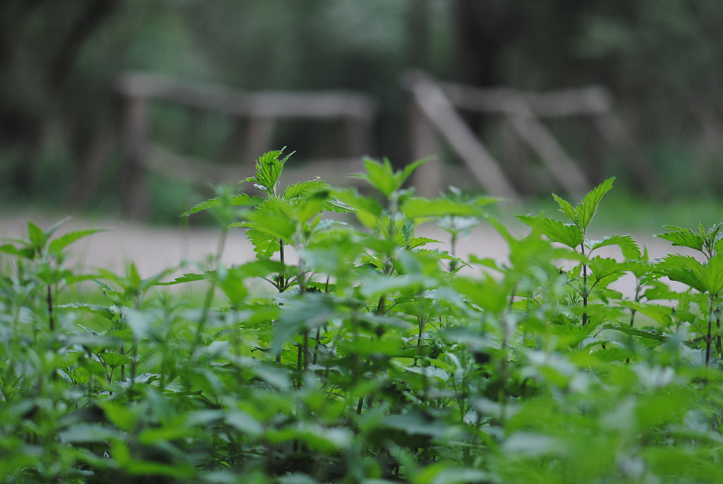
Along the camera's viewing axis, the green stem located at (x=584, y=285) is 123.9 centimetres out.
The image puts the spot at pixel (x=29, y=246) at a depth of 120.7 centimetres.
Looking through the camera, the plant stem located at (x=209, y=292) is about 117.2 centimetres away.
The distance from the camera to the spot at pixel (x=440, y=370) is 121.1 centimetres.
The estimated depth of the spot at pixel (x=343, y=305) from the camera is 116.4 centimetres.
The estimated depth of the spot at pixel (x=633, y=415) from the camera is 112.4 centimetres.
